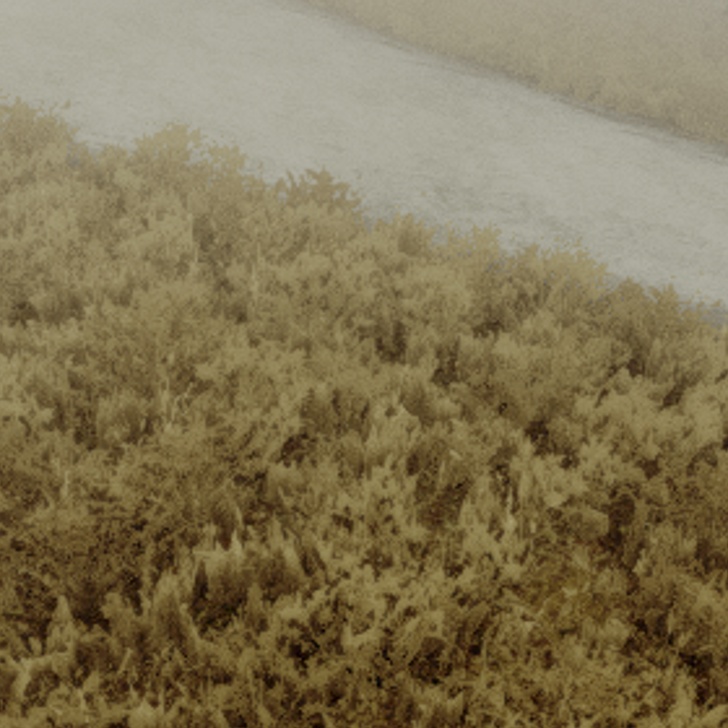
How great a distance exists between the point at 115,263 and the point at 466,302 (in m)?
2.42

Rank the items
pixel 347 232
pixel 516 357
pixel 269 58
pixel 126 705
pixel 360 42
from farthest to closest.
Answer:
1. pixel 360 42
2. pixel 269 58
3. pixel 347 232
4. pixel 516 357
5. pixel 126 705

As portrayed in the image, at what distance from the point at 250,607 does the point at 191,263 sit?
9.91ft

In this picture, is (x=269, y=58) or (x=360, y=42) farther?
(x=360, y=42)

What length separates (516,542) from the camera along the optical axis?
420 centimetres

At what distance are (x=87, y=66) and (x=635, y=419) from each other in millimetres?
10039

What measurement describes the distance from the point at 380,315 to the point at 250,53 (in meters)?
9.08

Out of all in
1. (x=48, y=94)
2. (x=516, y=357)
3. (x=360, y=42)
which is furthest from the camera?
(x=360, y=42)

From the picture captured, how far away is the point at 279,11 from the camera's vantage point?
16610mm

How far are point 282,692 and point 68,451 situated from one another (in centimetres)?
200

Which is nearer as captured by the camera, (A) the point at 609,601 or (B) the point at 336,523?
(A) the point at 609,601

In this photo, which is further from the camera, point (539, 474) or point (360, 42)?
point (360, 42)

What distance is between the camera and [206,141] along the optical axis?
9.96 meters

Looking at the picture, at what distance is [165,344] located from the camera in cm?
512

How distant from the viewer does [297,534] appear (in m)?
4.41

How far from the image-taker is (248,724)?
3.52 metres

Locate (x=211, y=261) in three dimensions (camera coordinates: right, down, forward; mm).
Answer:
(-1173, -863, 7225)

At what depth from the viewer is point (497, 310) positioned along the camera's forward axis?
6772mm

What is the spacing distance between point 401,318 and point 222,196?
2.00m

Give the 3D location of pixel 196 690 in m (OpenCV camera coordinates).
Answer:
(-0.66, 1.36, 3.80)

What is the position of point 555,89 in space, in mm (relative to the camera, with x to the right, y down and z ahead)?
(3433, -4911, 14262)

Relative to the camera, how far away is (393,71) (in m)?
14.0

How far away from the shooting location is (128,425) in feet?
16.4
